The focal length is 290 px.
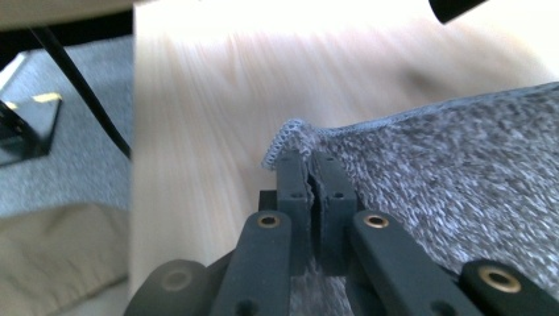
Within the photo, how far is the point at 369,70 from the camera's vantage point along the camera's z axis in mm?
209

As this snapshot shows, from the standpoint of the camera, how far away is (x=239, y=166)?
0.167m

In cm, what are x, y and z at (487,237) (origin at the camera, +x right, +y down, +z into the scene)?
(7.2, 2.8, 9.8)

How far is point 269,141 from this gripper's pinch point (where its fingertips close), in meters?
0.067

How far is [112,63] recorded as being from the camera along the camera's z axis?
4.500 feet

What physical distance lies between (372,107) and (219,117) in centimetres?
10.1

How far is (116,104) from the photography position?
1.201 m

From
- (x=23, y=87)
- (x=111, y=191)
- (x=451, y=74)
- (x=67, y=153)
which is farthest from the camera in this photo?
(x=23, y=87)

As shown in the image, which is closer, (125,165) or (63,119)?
(125,165)

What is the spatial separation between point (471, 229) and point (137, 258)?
144 mm

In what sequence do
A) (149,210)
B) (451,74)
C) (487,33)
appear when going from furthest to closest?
(487,33)
(451,74)
(149,210)

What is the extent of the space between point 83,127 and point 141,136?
1214 mm

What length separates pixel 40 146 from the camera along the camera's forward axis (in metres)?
1.101

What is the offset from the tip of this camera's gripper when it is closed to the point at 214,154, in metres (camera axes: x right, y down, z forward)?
(-0.048, -0.008, 0.061)

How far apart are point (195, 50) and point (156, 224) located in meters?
0.152

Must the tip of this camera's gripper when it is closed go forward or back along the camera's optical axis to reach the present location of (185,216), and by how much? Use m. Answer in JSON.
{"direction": "forward", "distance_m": 0.039}

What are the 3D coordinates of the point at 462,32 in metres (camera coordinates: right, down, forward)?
(0.148, -0.101, 0.229)

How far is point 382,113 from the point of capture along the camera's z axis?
0.184 metres

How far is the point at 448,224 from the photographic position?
10.2cm

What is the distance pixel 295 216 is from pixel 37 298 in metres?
0.237

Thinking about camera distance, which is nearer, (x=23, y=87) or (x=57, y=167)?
(x=57, y=167)

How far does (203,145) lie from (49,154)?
1.238 metres

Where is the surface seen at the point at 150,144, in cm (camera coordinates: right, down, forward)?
(-8.1, -0.9, 18.1)

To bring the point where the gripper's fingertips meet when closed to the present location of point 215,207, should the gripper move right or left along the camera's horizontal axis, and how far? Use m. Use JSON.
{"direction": "left", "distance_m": 0.043}

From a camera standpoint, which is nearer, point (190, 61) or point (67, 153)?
point (190, 61)

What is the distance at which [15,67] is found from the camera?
57.07 inches

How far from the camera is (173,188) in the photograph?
0.528 ft
